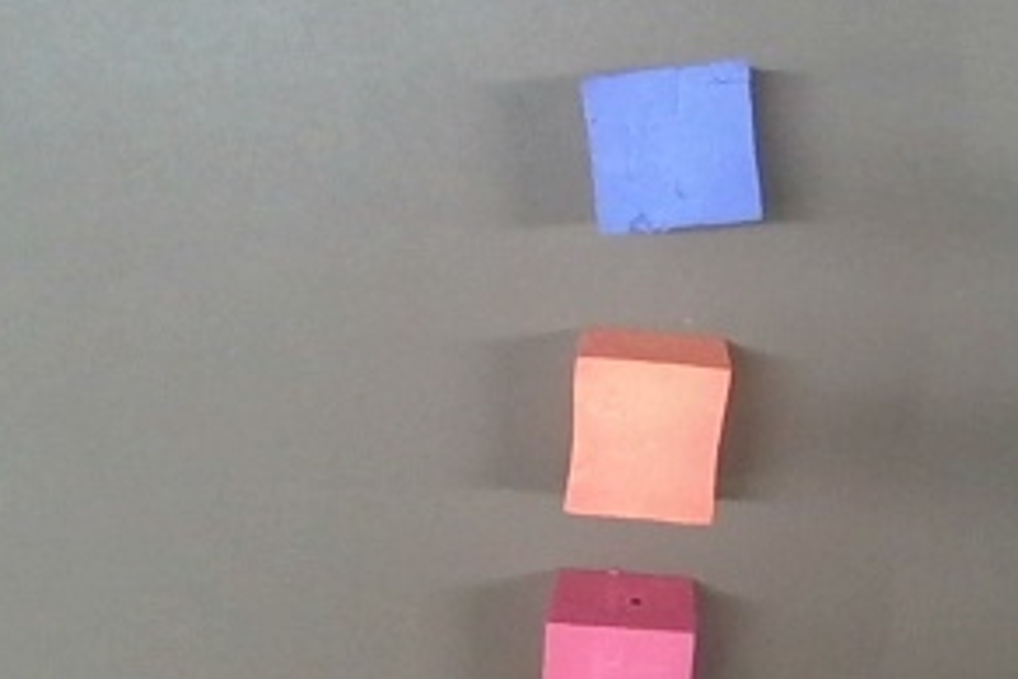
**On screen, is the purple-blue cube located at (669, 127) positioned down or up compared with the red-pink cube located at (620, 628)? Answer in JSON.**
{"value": "up"}

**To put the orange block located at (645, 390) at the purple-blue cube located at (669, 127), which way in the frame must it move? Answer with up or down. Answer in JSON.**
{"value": "up"}

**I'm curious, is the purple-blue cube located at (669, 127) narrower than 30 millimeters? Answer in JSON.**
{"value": false}

